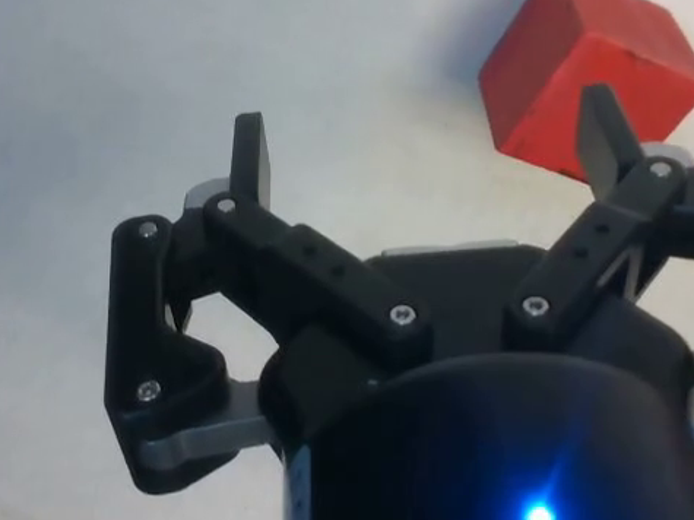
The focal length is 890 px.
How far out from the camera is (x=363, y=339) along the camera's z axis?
137mm

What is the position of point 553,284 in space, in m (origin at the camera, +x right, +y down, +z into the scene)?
(0.031, 0.004, 0.137)

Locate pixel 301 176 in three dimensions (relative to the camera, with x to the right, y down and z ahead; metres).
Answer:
(-0.019, -0.035, 0.363)

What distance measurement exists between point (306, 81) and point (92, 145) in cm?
8.9

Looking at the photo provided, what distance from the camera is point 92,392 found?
453 millimetres

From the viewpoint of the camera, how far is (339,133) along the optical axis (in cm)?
35.0

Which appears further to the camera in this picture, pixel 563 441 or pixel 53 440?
pixel 53 440

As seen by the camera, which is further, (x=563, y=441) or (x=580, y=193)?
(x=580, y=193)

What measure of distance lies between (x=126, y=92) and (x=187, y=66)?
0.03 meters

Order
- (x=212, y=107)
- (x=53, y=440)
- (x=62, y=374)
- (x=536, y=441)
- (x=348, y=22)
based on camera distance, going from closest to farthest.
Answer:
(x=536, y=441)
(x=348, y=22)
(x=212, y=107)
(x=62, y=374)
(x=53, y=440)

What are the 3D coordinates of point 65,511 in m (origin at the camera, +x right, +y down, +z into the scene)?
(-0.167, 0.150, 0.528)

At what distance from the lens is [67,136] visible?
1.132 feet

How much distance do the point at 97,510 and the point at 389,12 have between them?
1.174ft

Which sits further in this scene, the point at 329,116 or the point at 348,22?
the point at 329,116

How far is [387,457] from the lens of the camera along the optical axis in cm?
11.3

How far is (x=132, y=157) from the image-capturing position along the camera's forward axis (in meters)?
0.35

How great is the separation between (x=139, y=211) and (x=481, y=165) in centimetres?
14.4

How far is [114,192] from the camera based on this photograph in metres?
0.36

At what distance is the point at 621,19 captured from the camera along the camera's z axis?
289mm

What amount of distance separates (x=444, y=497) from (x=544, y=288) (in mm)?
43

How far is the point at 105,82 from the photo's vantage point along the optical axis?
329mm

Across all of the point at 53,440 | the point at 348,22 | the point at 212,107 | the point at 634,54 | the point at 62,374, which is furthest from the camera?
the point at 53,440

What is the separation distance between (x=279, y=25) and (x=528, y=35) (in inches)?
3.41
